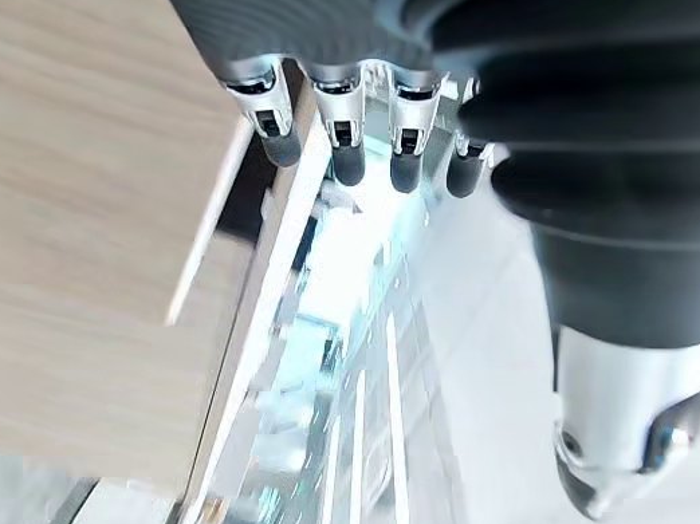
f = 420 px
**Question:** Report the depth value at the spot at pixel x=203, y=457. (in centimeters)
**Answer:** 58.1 cm

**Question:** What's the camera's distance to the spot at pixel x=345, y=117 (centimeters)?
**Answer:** 15.4 cm

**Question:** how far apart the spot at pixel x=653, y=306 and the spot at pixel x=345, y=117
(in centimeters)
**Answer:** 11.6 cm

